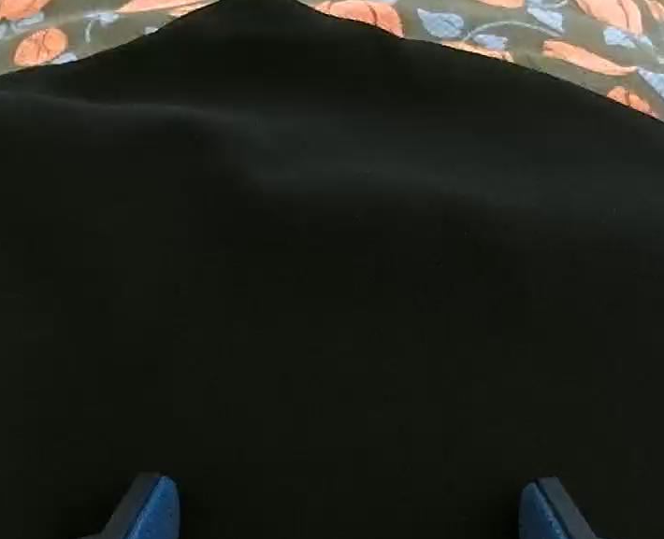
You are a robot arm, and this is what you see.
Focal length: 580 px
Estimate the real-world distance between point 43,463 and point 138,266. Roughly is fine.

5 centimetres

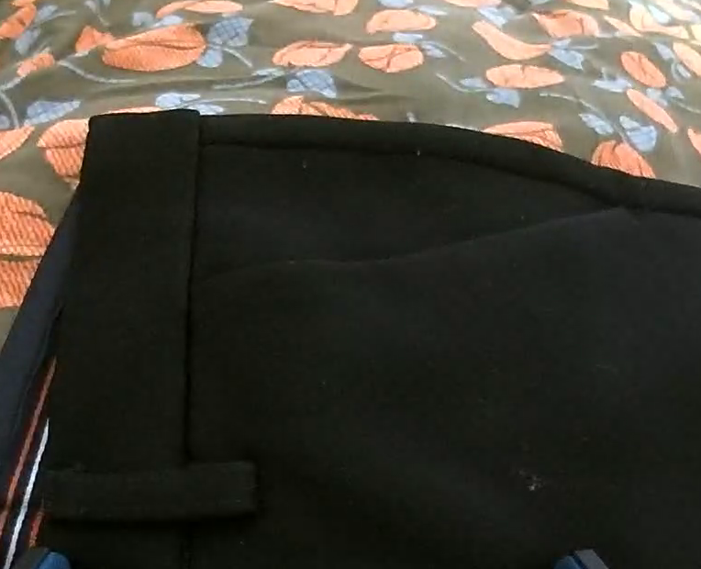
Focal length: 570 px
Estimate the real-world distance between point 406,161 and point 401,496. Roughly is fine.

10 centimetres

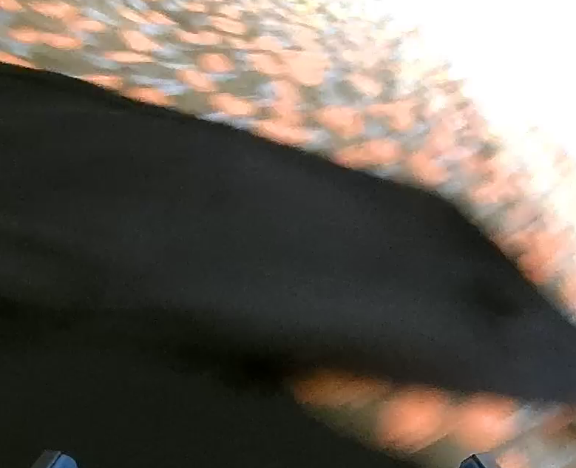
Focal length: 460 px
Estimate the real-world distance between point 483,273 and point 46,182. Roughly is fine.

32 centimetres

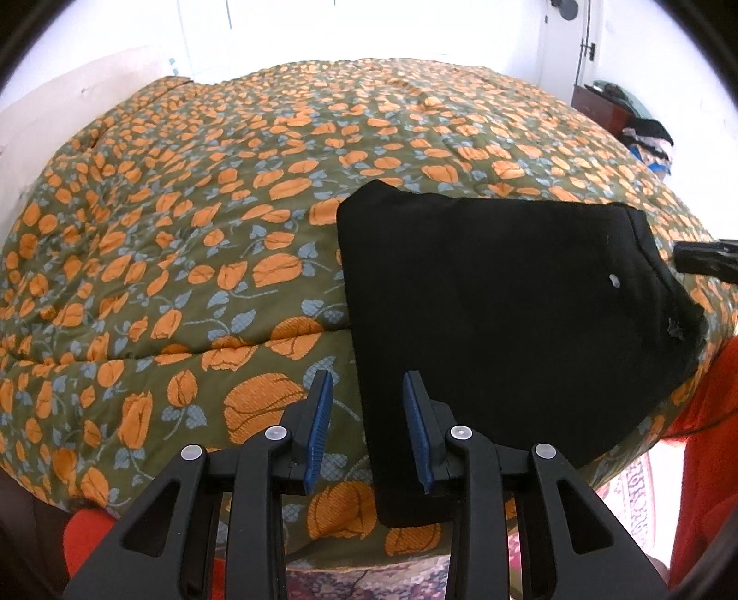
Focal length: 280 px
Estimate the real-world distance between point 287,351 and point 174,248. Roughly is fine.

23 centimetres

